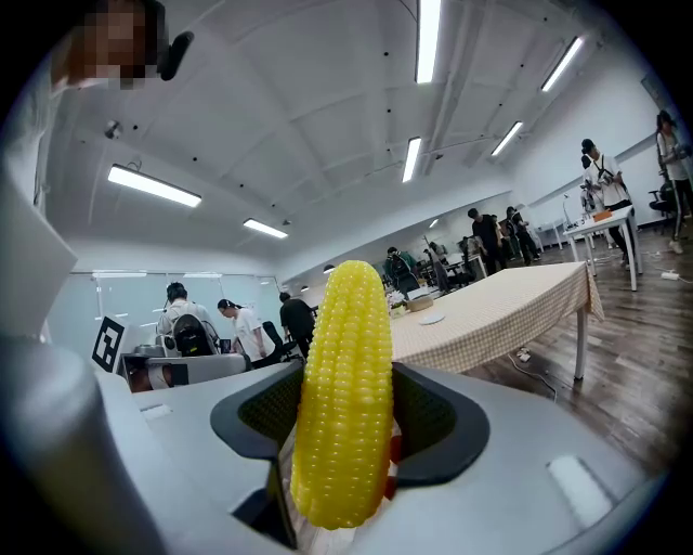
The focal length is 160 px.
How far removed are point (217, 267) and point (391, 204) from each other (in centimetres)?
461.1

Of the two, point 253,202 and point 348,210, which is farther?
point 348,210

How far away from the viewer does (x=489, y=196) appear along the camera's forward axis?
3.60 meters

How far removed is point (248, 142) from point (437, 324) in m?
3.31

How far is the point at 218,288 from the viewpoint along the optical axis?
2757 mm

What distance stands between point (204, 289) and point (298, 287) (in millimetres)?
3568

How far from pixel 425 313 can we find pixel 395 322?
21.4 cm

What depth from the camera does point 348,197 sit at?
4.49m

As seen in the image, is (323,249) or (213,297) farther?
(323,249)

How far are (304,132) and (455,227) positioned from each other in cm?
554.3

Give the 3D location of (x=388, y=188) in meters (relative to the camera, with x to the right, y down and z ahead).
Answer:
(1.213, -2.683, 4.282)

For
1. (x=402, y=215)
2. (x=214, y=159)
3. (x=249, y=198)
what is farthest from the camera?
(x=402, y=215)

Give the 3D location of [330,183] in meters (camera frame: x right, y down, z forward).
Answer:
(-0.384, -2.424, 3.721)

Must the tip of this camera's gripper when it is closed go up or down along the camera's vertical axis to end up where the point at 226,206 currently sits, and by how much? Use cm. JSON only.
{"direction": "up", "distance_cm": 161.4}

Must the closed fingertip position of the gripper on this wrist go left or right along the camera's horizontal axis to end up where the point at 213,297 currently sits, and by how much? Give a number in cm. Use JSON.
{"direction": "left", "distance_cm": 249.3}

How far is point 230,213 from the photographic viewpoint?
119.20 inches

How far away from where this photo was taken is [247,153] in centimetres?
205.4

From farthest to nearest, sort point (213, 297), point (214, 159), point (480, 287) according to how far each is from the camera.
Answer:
point (213, 297) > point (214, 159) > point (480, 287)

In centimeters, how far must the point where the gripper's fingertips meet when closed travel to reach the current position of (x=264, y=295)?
449.6

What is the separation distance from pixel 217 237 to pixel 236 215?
2.257ft

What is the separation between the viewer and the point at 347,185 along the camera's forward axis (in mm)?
2891

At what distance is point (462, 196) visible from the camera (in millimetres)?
3832

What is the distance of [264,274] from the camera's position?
4.35 metres

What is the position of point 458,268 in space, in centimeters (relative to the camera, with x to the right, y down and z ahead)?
(253.6, -28.5, 326.7)

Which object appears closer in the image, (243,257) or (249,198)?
(249,198)

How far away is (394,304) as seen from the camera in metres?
1.19

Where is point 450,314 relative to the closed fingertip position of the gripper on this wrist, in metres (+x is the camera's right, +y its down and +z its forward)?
(0.590, 0.136, 0.704)
